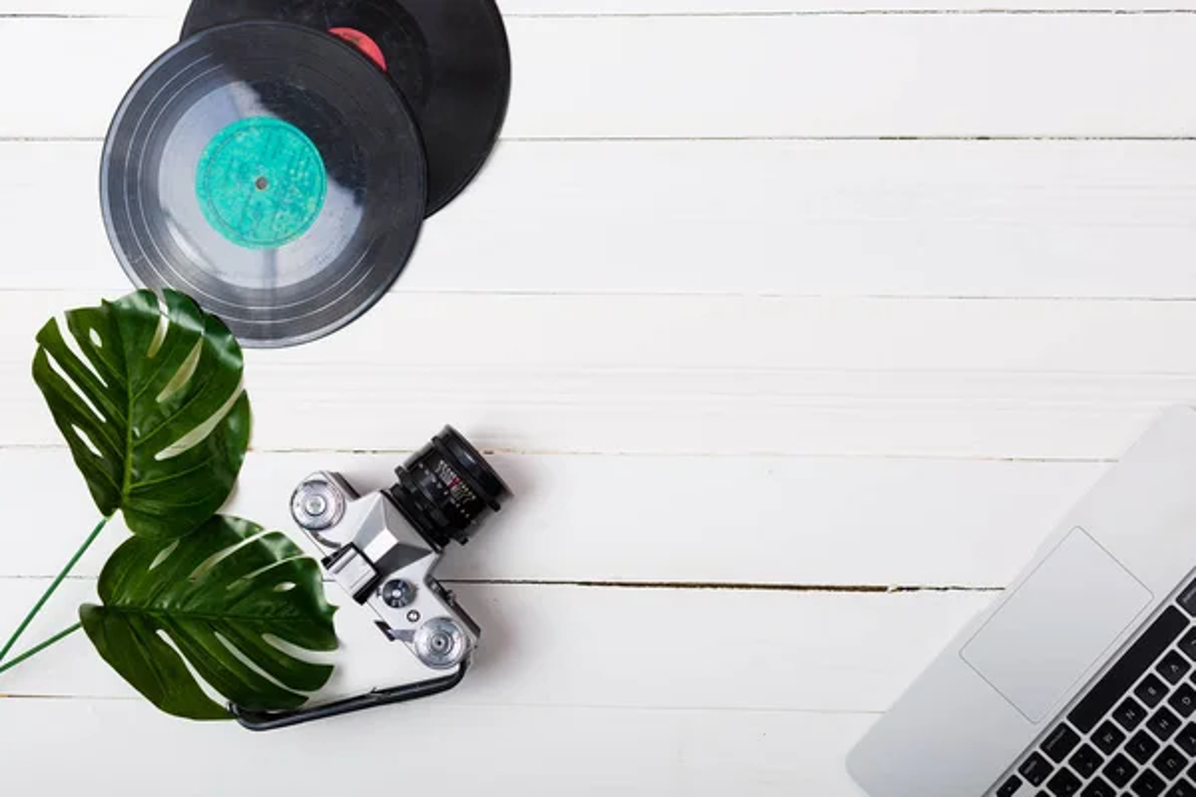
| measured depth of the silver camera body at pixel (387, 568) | 108.4 cm |
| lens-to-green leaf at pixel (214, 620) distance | 108.3 cm |
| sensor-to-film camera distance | 108.4 cm |
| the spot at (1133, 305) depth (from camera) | 112.4 cm |
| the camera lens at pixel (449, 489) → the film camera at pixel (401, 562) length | 4.9 cm |
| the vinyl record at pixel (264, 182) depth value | 113.5 cm |
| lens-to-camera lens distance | 107.6 cm |
